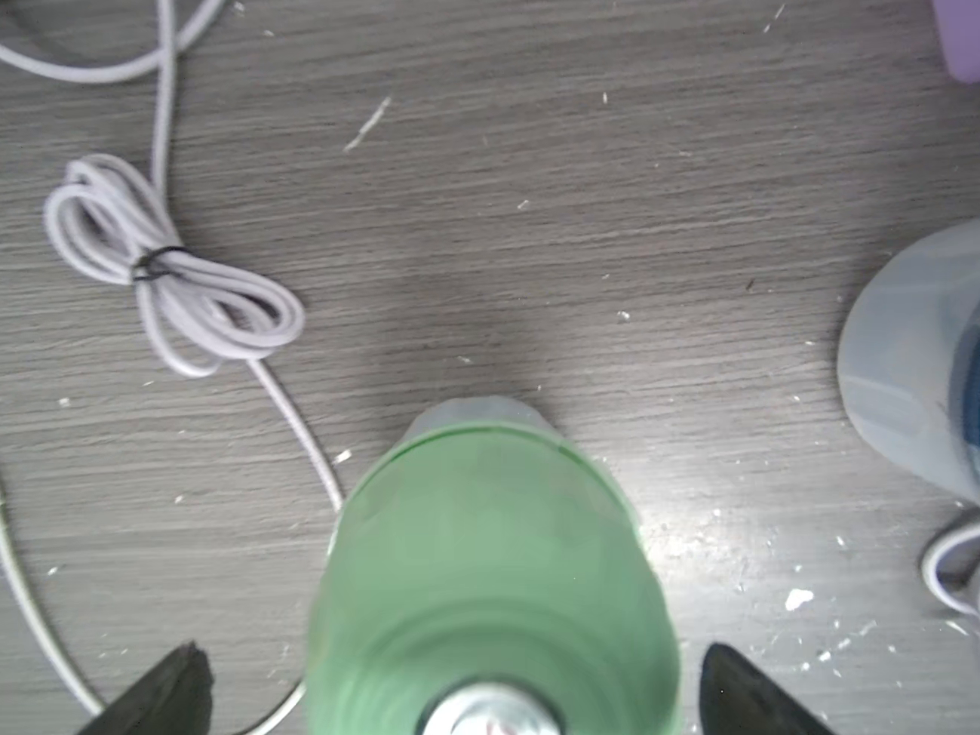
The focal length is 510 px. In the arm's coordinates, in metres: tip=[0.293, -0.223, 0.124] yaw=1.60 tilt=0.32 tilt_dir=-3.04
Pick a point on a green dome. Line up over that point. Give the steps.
Green dome: pixel (486, 622)
Where the gripper would land: (442, 678)
Gap right in the image ≈ 0.007 m
Gap up in the image ≈ 0.015 m
Image right, in the arm's axes = (cos(yaw), sin(yaw)) = (cos(1.60), sin(1.60)) = (-0.029, 1.000)
Image up, in the arm's axes = (-sin(yaw), cos(yaw)) = (-1.000, -0.029)
Move = gap right × image right + gap up × image up = 0.007 × (-0.029, 1.000) + 0.015 × (-1.000, -0.029) = (-0.015, 0.007) m
Goal = tip + move = (0.293, -0.223) + (-0.015, 0.007) = (0.278, -0.216) m
Distance to move = √((-0.015)² + 0.007²) = 0.017 m
Lined up already (within 0.02 m)? 0.017 < 0.02, so yes
